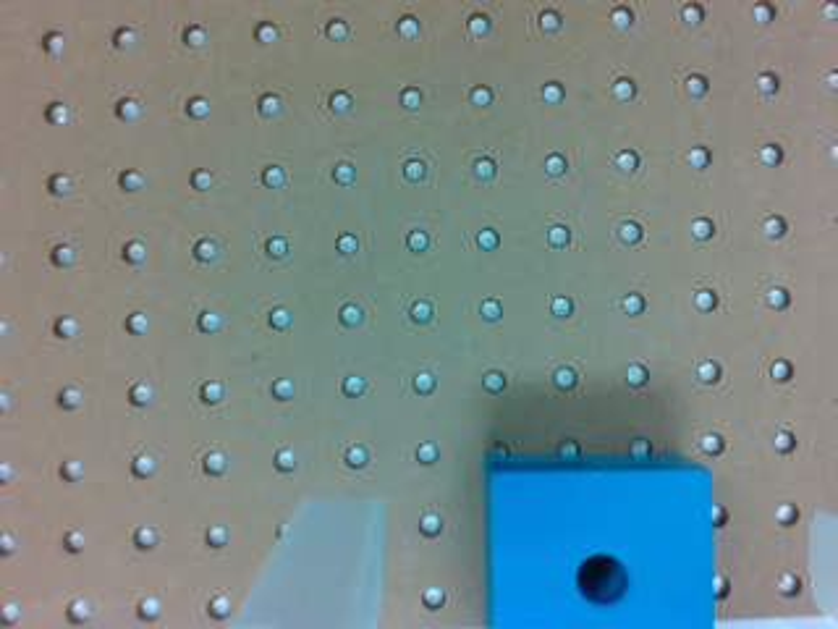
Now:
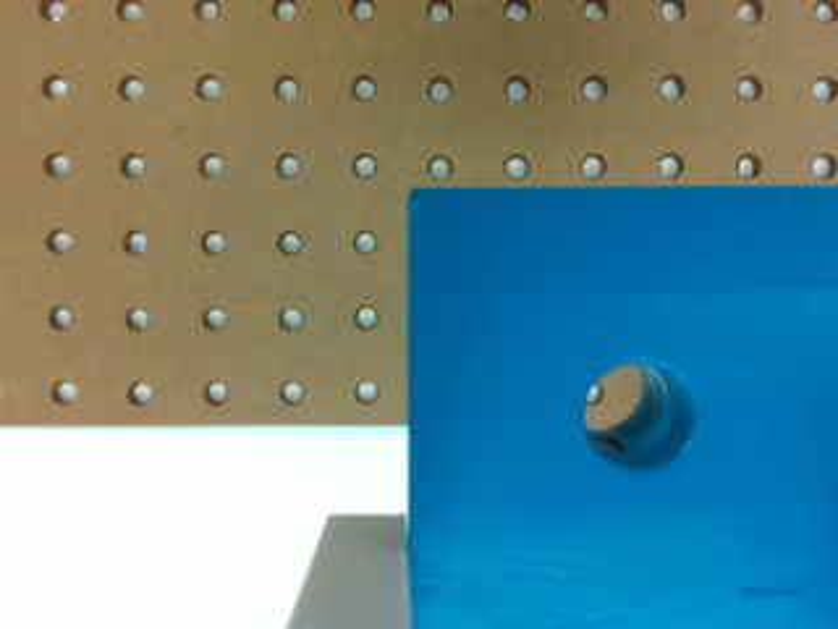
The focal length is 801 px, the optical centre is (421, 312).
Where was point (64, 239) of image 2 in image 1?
[145, 463]
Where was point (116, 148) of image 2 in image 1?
[195, 377]
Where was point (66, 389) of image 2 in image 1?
[149, 605]
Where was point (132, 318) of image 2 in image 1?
[210, 535]
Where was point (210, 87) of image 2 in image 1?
[280, 316]
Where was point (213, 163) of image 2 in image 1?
[283, 385]
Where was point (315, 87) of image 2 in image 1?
[376, 313]
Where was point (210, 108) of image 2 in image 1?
[281, 337]
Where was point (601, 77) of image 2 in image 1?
[638, 293]
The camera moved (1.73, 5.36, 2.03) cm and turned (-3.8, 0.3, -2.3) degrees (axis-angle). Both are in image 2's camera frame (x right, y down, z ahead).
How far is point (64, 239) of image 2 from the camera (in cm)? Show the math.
Match in image 1: (145, 463)
Lens distortion: small
With the camera's turn undone = (145, 463) rotated by (3.8, -0.3, 2.3) degrees = (138, 398)
Disparity in y = 398 - 239 = 159 px
Pixels from centre = 398 - 312 = 86 px
Depth = (focal length · move down - pixels from centre · move ahead) / disparity = (801 · 5.36 - 86 · 2.03) / 159 = (4293.36 - 174.58) / 159 = 4118.78 / 159 = 25.9 cm
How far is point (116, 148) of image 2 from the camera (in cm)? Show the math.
Match in image 1: (195, 377)
Lens distortion: small
With the camera's turn undone = (195, 377) rotated by (3.8, -0.3, 2.3) degrees = (190, 315)
Disparity in y = 315 - 148 = 167 px
Pixels from centre = 315 - 312 = 3 px
Depth = (focal length · move down - pixels from centre · move ahead) / disparity = (801 · 5.36 - 3 · 2.03) / 167 = (4293.36 - 6.09) / 167 = 4287.27 / 167 = 25.7 cm
